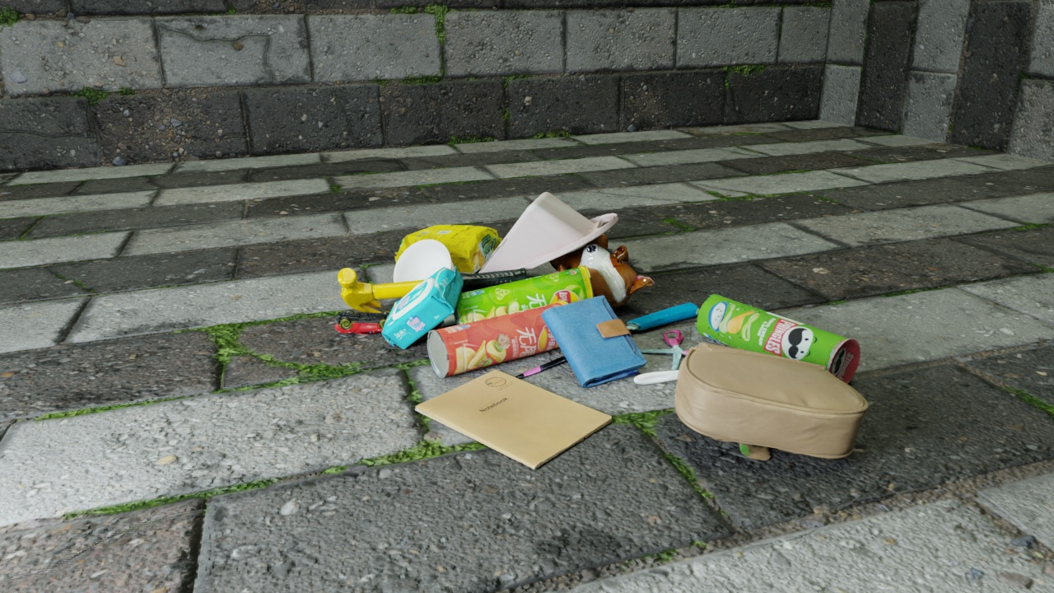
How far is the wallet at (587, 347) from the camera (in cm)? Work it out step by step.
Edges: (572, 302), (618, 379)
Physical span ≈ 12.6 cm
Span in the image = √((618 - 572)² + (379 - 302)²) = 90 px
Focal length ≈ 760 px
Depth = focal length · physical span / span in the image = 760 · 12.6 / 90 = 106.4 cm
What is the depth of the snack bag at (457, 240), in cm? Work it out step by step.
Edges: (404, 237), (491, 253)
Physical span ≈ 17.5 cm
Span in the image = √((491 - 404)² + (253 - 237)²) = 88 px
Depth = focal length · physical span / span in the image = 760 · 17.5 / 88 = 151.1 cm
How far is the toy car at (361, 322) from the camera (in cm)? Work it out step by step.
Edges: (335, 319), (384, 321)
Physical span ≈ 7.9 cm
Span in the image = √((384 - 335)² + (321 - 319)²) = 49 px
Depth = focal length · physical span / span in the image = 760 · 7.9 / 49 = 122.5 cm
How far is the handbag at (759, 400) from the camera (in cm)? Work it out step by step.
Edges: (676, 381), (860, 423)
Physical span ≈ 21.6 cm
Span in the image = √((860 - 676)² + (423 - 381)²) = 189 px
Depth = focal length · physical span / span in the image = 760 · 21.6 / 189 = 86.9 cm
